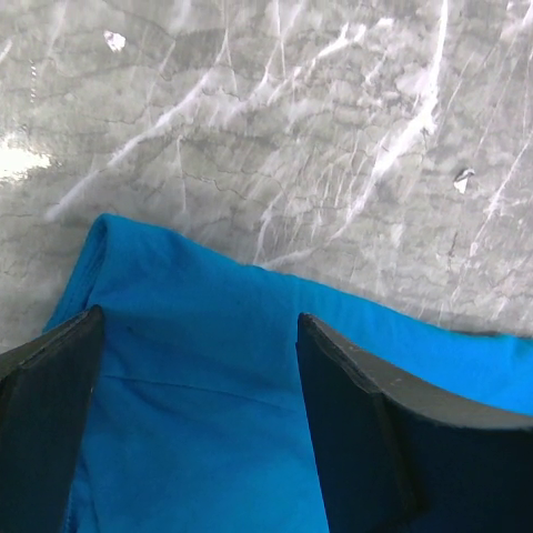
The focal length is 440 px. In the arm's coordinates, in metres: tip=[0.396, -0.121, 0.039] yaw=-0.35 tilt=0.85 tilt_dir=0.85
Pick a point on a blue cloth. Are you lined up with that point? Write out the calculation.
Blue cloth: at (197, 444)
Going straight down, the gripper lands at: (190, 316)
Gap right in the picture ≈ 0.006 m
Gap up in the picture ≈ -0.053 m
Picture right, in the arm's axes = (cos(yaw), sin(yaw)) = (cos(-0.35), sin(-0.35)) = (0.939, -0.343)
Picture up, in the arm's axes = (-sin(yaw), cos(yaw)) = (0.343, 0.939)
Move = gap right × picture right + gap up × picture up = 0.006 × (0.939, -0.343) + (-0.053) × (0.343, 0.939) = (-0.013, -0.052) m
Target = tip + move = (0.396, -0.121) + (-0.013, -0.052) = (0.383, -0.173) m
Distance to move = √((-0.013)² + (-0.052)²) = 0.054 m
Lined up (within 0.02 m)? 0.054 ≥ 0.02, so no
